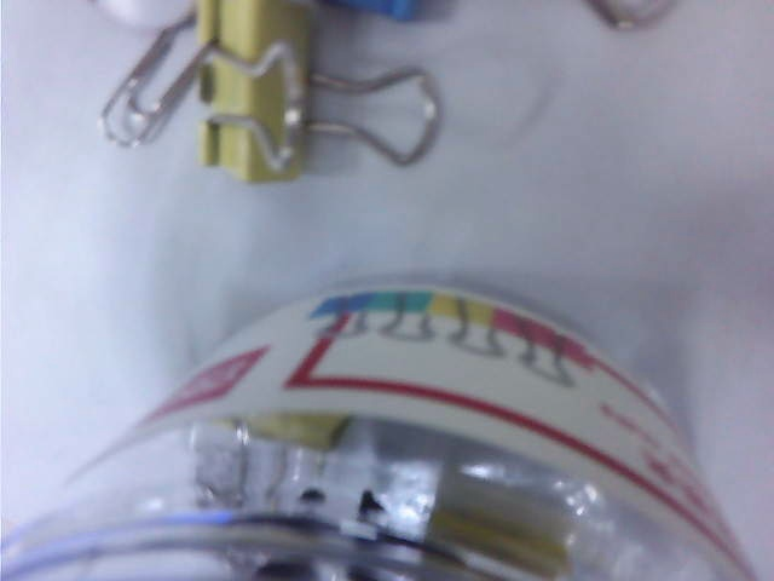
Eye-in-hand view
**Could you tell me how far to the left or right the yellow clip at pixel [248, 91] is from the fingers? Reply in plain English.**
The lateral offset of the yellow clip at pixel [248, 91] from the gripper fingertips is 1.0 centimeters to the left.

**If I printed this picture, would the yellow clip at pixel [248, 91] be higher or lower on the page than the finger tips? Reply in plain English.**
In the picture, the yellow clip at pixel [248, 91] appears higher than the finger tips.

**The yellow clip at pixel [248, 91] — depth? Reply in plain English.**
The camera's distance to the yellow clip at pixel [248, 91] comes out to 7.2 centimeters.

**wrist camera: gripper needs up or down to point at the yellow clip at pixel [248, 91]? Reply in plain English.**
In the gripper's camera frame, the direction toward the yellow clip at pixel [248, 91] is up.

